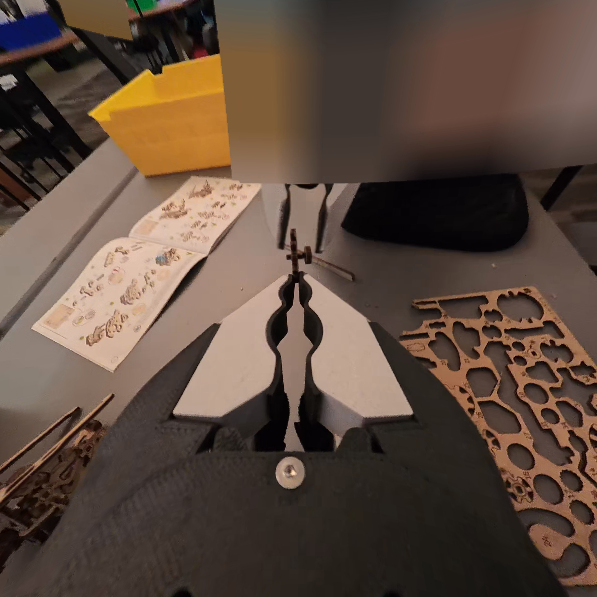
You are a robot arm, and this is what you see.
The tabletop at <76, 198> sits 45.0 centimeters from the camera.
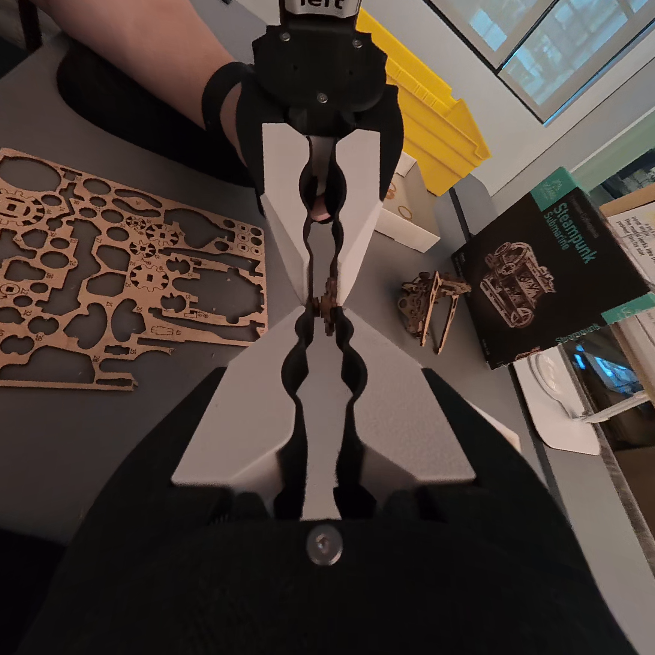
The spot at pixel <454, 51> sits 230.1 centimeters from the camera.
